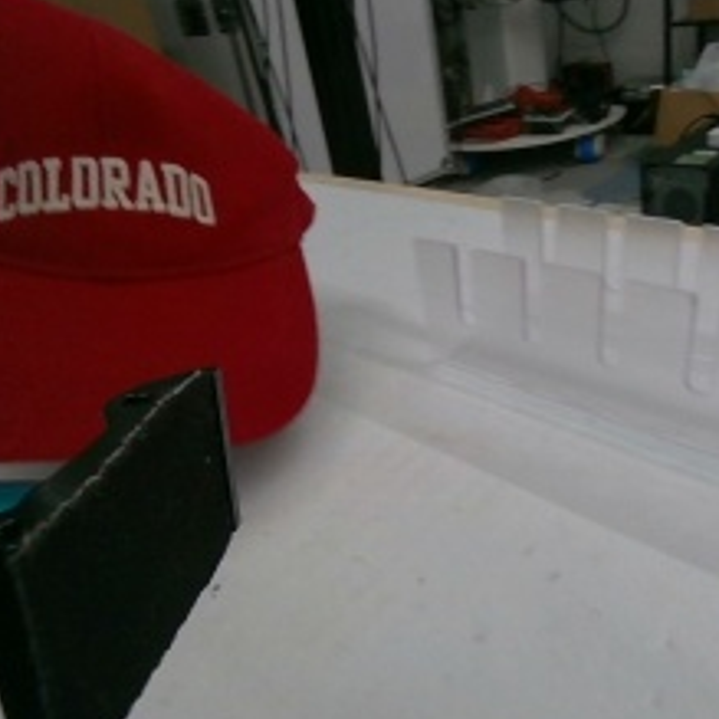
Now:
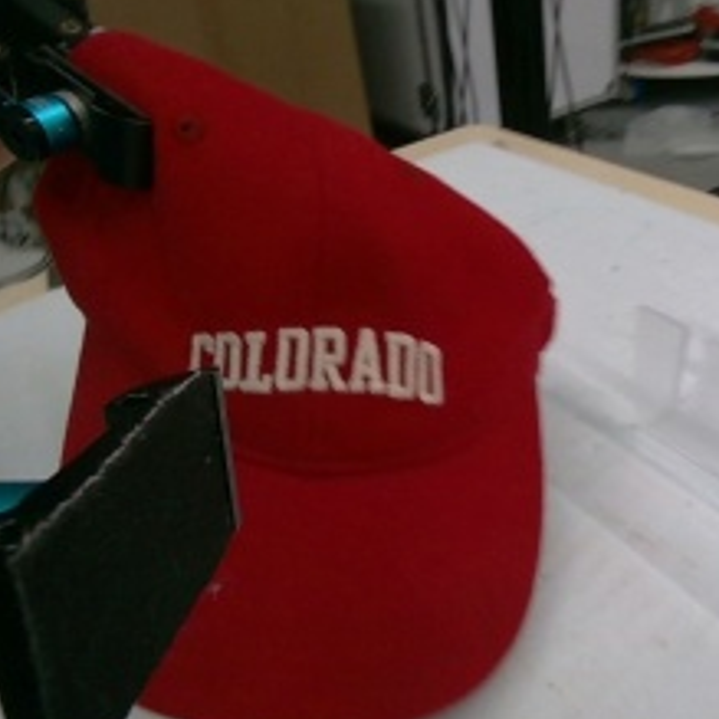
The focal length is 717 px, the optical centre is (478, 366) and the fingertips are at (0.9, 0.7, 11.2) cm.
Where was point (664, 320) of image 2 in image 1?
[438, 248]
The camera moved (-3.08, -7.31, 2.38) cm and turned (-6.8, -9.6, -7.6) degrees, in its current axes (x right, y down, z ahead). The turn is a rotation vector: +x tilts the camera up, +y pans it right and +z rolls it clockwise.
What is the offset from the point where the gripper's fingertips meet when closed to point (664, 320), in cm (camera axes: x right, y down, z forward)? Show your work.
Match in image 1: (438, 248)
Lens distortion: small
Corrected for the turn = (438, 248) rotated by (6.8, 9.6, 7.6) degrees = (581, 161)
Parallax in y = 161 - 320 = -159 px
Pixels from centre = 161 - 366 = -205 px
Depth = (focal length * move down - pixels from centre * move ahead) / parallax = (717 * (-7.31) - (-205) * 2.38) / (-159) = (-5241.27 - (-487.9)) / (-159) = -4753.37 / (-159) = 29.9 cm
Right of the camera = (x - centre x) * depth / focal length = (664 - 478) * 29.9 / 717 = 7.8 cm
Down from the camera = (y - centre y) * depth / focal length = (320 - 366) * 29.9 / 717 = -1.9 cm
Offset = (right, down, depth) - fingertips = (7.8, -1.9, 29.9) - (0.9, 0.7, 11.2) = (6.9, -2.6, 18.7) cm
Would closing now pinch that exact spot? no
